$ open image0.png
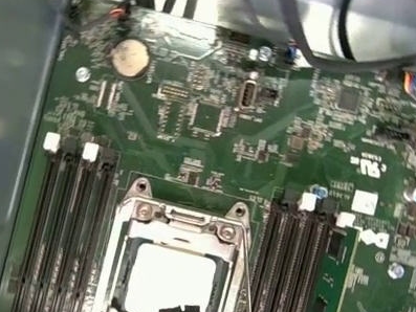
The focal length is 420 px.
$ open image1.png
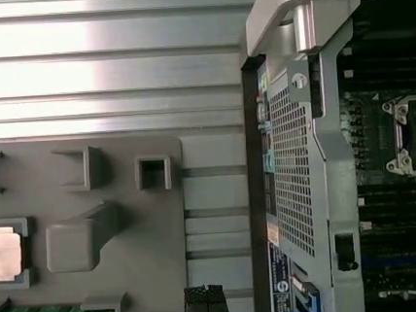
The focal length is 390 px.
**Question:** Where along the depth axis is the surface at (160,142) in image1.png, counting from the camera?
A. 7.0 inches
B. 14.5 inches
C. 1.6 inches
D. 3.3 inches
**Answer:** B. 14.5 inches

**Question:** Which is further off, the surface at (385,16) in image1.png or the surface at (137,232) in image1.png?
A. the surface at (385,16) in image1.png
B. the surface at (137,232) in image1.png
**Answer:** B. the surface at (137,232) in image1.png

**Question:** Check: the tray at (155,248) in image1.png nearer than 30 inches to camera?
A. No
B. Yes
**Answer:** B. Yes

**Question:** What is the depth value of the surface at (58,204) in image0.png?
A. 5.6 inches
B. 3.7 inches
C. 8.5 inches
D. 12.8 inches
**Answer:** C. 8.5 inches

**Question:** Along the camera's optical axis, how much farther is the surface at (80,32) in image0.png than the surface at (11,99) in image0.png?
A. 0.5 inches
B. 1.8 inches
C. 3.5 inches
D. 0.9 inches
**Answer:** B. 1.8 inches

